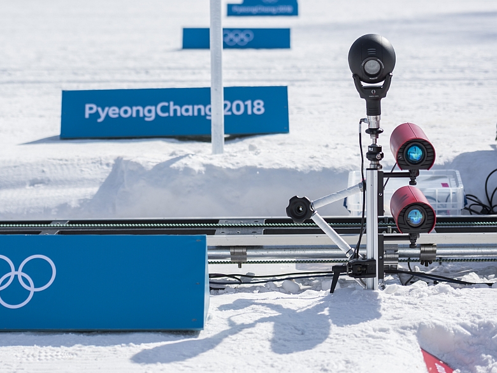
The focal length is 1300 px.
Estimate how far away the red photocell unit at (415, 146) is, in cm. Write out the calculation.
Opposite edges: (410, 122), (410, 169)
Actual span ≈ 28.8 cm
Span in the image = 169 − 122 = 47 px
Distance from the camera = focal length × actual span ÷ span in the image = 1300 × 28.8 ÷ 47 = 796.6 cm
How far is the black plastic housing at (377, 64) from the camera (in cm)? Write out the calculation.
Opposite edges: (372, 33), (372, 83)
Actual span ≈ 30.3 cm
Span in the image = 83 − 33 = 50 px
Distance from the camera = focal length × actual span ÷ span in the image = 1300 × 30.3 ÷ 50 = 787.8 cm
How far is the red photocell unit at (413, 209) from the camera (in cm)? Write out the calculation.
Opposite edges: (413, 185), (413, 233)
Actual span ≈ 29.7 cm
Span in the image = 233 − 185 = 48 px
Distance from the camera = focal length × actual span ÷ span in the image = 1300 × 29.7 ÷ 48 = 804.4 cm
